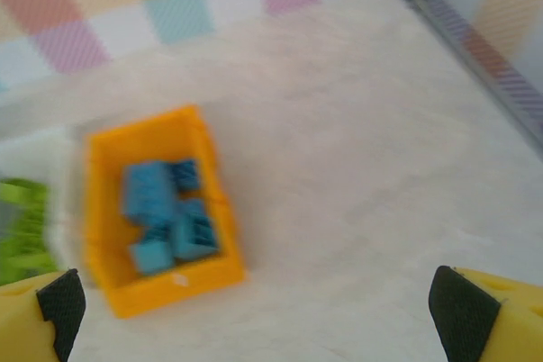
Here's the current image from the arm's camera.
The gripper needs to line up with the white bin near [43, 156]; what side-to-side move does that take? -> left: 24.0 cm
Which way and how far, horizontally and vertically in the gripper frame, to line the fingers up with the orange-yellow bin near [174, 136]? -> left: 8.6 cm, down: 7.9 cm
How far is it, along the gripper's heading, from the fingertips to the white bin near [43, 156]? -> about 29.2 cm
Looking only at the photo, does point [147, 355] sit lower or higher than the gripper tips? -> lower
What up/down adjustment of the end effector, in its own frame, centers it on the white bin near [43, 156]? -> down: 10.6 cm
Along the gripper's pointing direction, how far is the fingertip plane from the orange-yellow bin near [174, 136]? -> about 28.6 cm
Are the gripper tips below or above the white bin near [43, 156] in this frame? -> below
